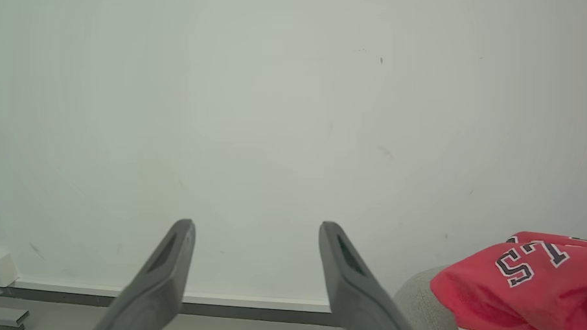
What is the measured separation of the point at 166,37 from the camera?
591mm

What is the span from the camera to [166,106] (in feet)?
2.06

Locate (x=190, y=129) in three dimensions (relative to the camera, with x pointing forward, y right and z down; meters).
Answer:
(0.635, -0.206, -0.071)

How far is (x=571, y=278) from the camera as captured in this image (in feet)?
0.72

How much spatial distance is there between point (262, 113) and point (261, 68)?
0.256ft

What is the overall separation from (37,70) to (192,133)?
0.35m

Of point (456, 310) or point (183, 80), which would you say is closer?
point (456, 310)

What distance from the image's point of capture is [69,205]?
0.71m

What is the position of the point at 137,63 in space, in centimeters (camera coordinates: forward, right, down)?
(60.9, -29.7, -19.2)

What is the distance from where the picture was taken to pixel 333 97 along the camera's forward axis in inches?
23.40

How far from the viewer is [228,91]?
1.997 ft

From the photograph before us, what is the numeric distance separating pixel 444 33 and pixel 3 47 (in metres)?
0.84

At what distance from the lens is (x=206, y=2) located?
57.1cm

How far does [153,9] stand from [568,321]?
0.69m

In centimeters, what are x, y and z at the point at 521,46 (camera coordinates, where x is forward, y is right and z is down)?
(54.4, 35.1, -18.1)

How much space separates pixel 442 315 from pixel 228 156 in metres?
0.46

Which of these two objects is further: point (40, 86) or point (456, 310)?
point (40, 86)

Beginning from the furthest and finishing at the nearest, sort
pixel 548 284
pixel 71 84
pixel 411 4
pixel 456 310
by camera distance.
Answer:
pixel 71 84 → pixel 411 4 → pixel 456 310 → pixel 548 284

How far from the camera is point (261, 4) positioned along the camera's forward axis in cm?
56.4

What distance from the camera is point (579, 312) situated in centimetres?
21.7

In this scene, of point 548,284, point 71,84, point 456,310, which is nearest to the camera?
point 548,284

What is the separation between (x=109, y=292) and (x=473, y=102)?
3.009 feet
